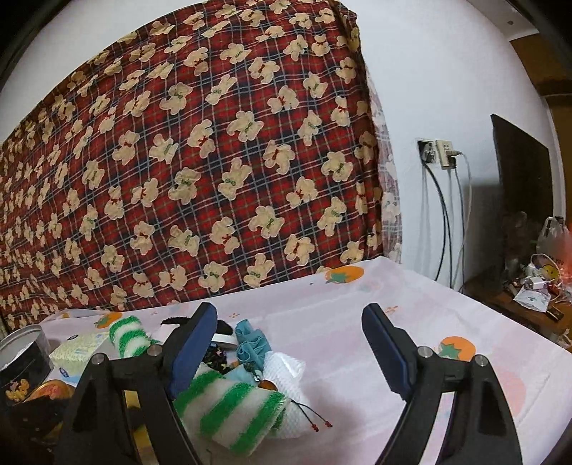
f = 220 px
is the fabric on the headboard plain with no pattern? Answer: no, it has flowers on it
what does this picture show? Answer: a gripper's two dark fingers reach over a pale bed with a small pile of fabric items on it, in front of a headboard covered in dark red plaid floral fabric.
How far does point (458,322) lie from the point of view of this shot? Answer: Around 21.8 cm
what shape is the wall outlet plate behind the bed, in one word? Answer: rectangular
